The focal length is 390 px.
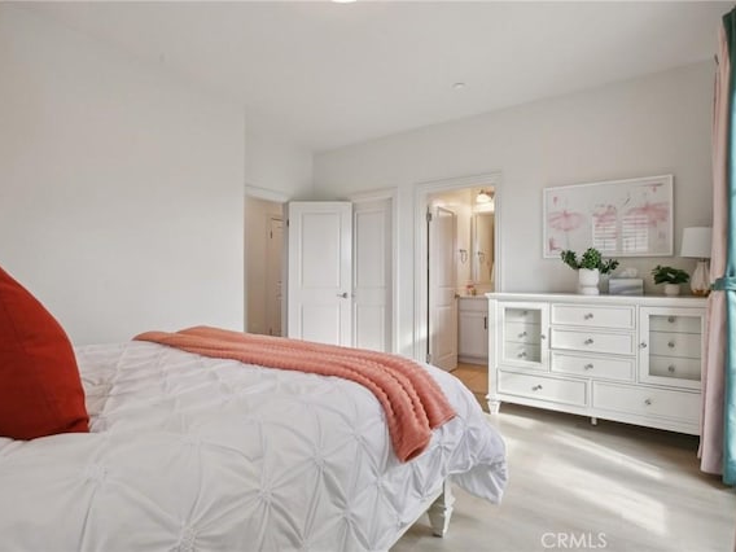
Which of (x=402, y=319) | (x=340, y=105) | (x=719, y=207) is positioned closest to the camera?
(x=719, y=207)

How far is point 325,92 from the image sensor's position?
3.35 meters

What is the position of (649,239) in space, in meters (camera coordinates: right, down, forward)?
(2.14, -0.28, 3.00)

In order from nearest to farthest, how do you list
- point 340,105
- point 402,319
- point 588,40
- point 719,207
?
point 719,207
point 588,40
point 340,105
point 402,319

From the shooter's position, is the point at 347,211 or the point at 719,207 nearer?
the point at 719,207

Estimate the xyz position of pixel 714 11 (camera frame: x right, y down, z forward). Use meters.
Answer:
(2.02, -1.55, 2.31)

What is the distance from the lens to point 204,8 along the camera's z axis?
7.57ft

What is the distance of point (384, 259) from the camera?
4516mm

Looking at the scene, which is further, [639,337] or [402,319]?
[402,319]

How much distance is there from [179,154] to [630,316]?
351 centimetres

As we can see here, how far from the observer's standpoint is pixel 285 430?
3.35ft

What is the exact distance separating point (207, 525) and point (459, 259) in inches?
187

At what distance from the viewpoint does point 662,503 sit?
1935 mm

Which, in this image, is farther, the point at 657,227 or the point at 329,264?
the point at 329,264

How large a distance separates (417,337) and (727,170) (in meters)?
2.81

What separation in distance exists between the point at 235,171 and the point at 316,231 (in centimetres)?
128

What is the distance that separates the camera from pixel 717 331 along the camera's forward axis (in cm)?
213

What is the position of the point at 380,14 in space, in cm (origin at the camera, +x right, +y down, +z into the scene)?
(7, -156, 236)

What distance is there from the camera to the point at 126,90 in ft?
9.11

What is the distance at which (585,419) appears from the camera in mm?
3101

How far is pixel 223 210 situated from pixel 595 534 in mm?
3277

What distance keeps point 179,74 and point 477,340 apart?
4.36 metres

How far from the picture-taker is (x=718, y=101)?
2351 millimetres
